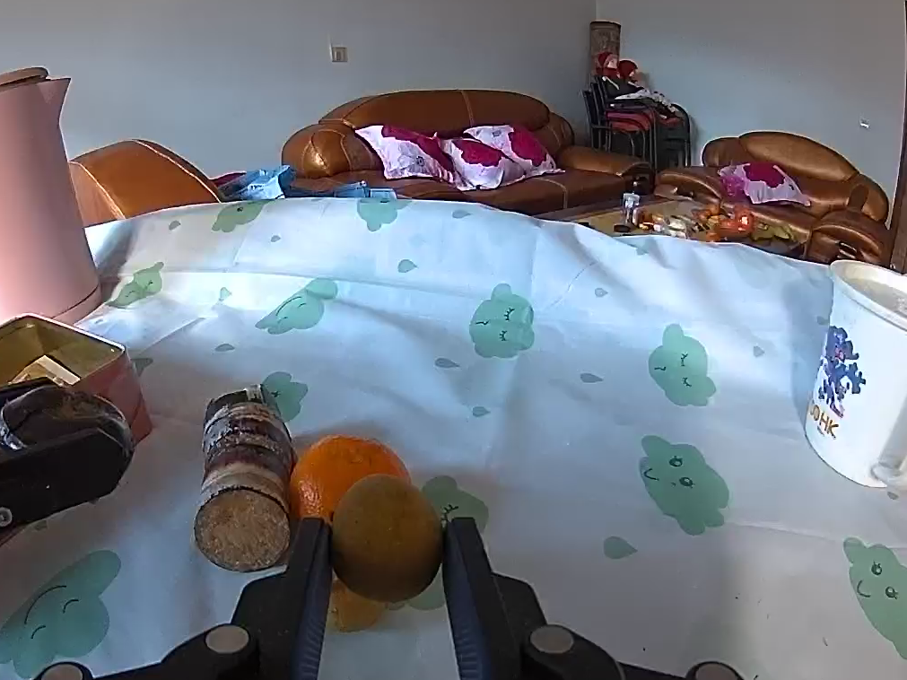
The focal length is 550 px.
Prompt: open gripper how much for the small brownish-yellow fruit at (383, 525)? Measure in centimetres. Just the number.
Response: 2.3

Prompt: Estimate the distance from the camera to the pink kettle at (9, 217). Measure in centimetres. Just the number.
Response: 35.3

